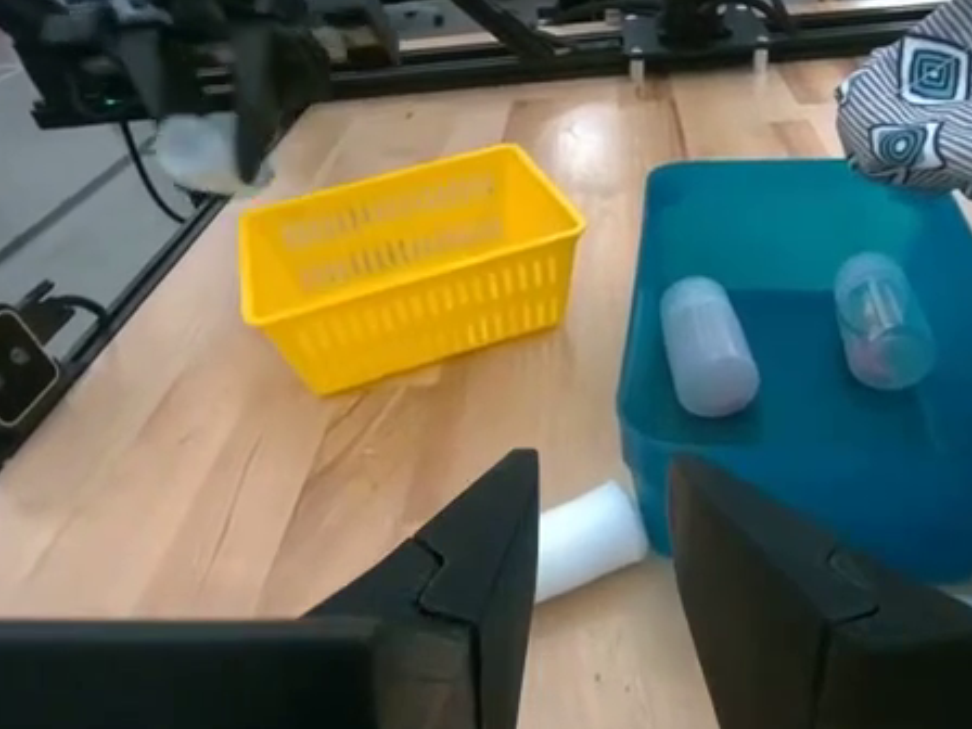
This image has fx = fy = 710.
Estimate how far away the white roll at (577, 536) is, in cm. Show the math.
True size ≈ 2.6 cm
Edge pixels: (564, 504), (596, 578)
Size in the image = √((596 − 564)² + (578 − 504)²) = 81 px
Depth = focal length × true size ÷ size in the image = 710 × 2.6 ÷ 81 = 22.8 cm
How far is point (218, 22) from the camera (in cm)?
36.1
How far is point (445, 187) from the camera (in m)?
0.392
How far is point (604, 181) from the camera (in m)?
0.478
